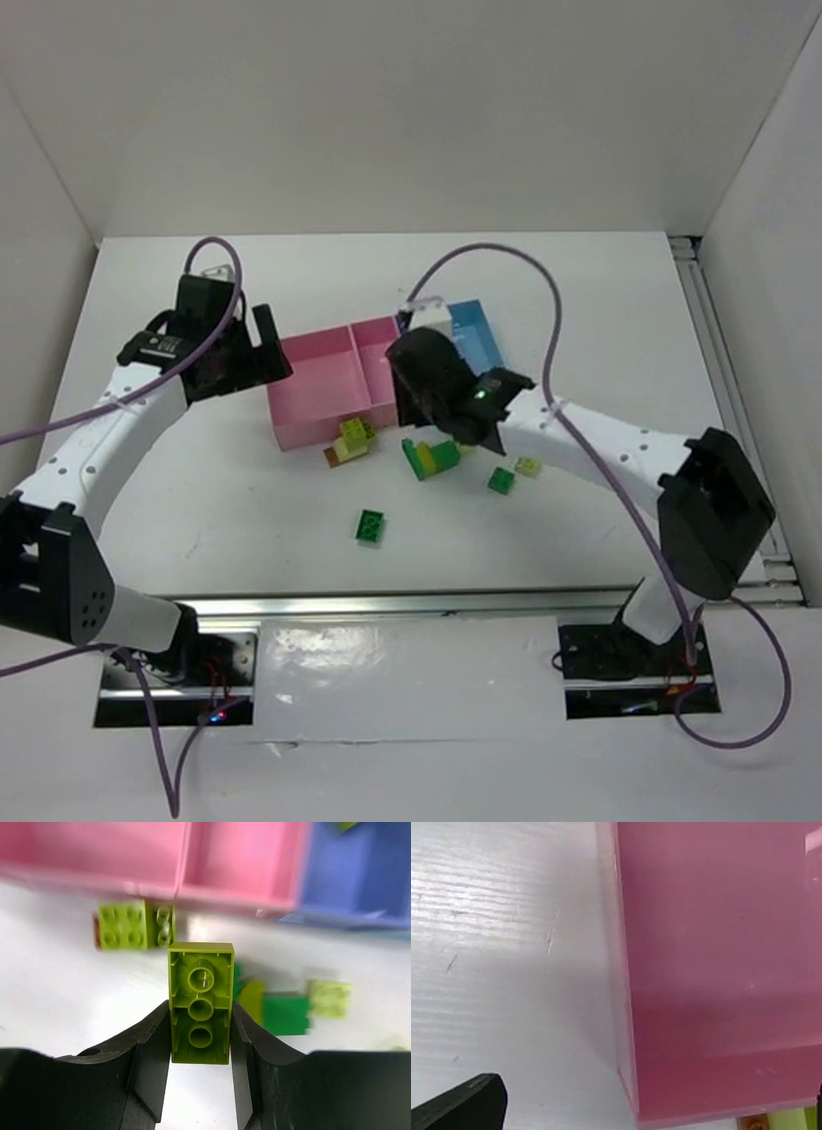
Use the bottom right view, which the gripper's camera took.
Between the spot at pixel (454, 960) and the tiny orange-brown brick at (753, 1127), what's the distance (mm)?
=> 188
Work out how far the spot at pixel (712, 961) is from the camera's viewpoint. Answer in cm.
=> 29
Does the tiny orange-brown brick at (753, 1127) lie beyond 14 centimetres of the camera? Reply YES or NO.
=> YES
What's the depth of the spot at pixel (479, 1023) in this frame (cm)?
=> 29
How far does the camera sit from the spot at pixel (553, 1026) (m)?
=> 0.29
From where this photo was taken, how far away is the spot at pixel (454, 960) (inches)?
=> 11
